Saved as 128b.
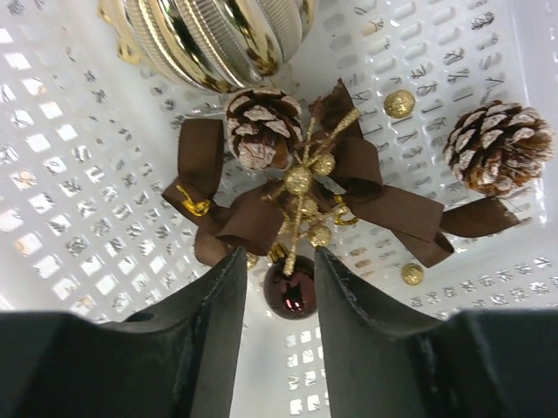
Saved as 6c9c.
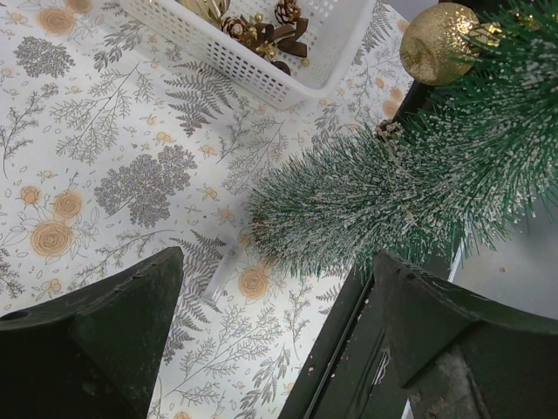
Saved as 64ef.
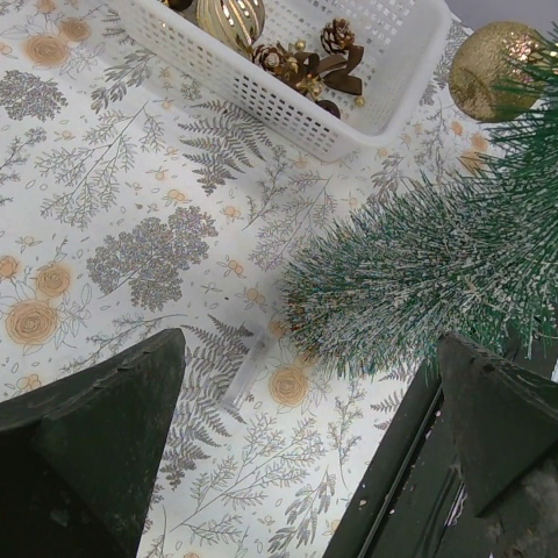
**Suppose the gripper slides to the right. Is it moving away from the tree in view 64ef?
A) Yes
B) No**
B

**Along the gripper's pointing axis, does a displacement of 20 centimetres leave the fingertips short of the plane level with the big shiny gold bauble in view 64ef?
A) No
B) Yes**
A

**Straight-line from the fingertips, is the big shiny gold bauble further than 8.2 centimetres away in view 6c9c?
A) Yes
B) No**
A

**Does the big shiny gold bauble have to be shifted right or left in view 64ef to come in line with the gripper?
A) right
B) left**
B

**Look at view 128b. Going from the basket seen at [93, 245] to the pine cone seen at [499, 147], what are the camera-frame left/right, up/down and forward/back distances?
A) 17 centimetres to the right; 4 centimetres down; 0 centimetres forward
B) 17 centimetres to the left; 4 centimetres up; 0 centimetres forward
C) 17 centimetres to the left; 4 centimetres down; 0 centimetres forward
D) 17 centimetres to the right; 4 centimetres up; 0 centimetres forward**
D

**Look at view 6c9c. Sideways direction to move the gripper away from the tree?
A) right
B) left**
B

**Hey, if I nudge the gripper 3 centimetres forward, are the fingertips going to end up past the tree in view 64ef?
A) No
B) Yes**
A

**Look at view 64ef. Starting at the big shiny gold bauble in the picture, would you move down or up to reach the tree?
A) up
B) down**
B

